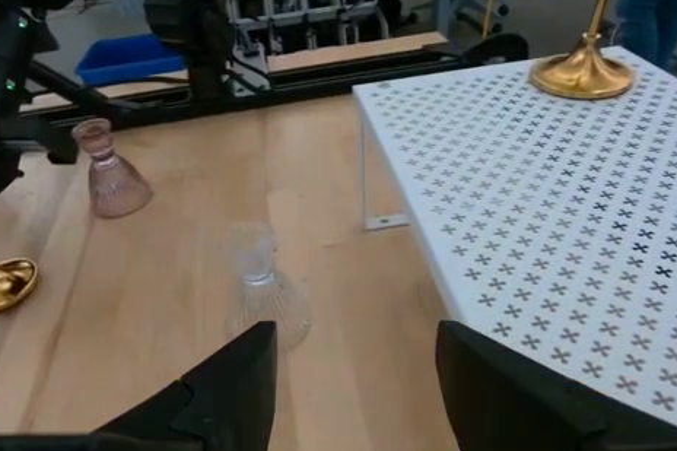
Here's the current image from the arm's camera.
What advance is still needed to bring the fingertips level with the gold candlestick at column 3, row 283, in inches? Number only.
11.7
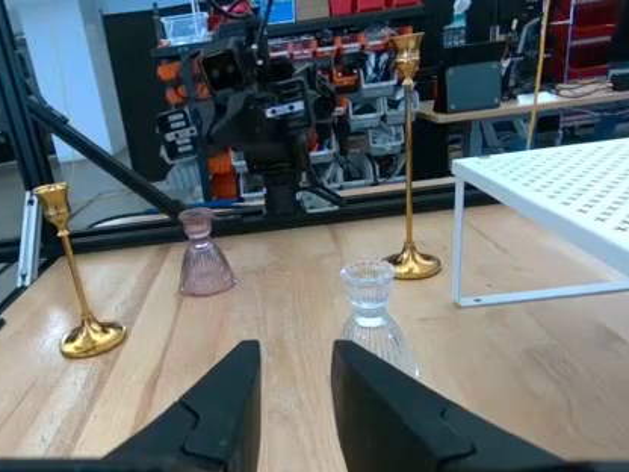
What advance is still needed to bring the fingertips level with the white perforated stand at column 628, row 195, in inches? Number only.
7.3
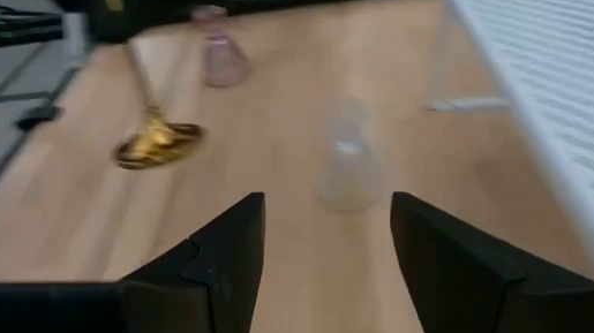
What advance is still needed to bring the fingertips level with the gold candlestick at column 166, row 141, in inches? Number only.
12.2
